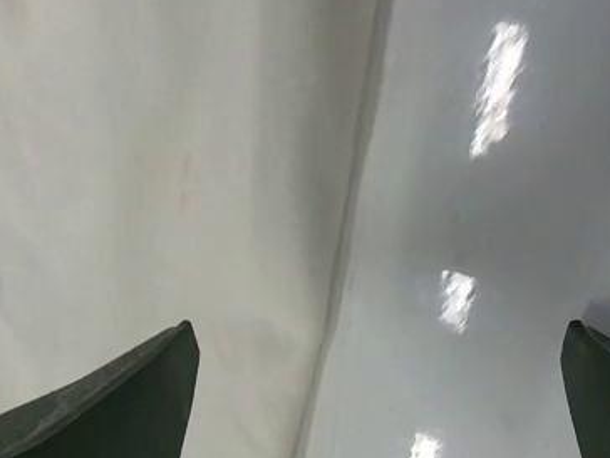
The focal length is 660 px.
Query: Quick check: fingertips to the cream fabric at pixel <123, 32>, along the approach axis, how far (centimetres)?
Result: 9.1 cm
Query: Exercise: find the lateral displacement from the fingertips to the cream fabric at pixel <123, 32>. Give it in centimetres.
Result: 7.4 cm left
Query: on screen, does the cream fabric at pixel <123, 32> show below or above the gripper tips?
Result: above
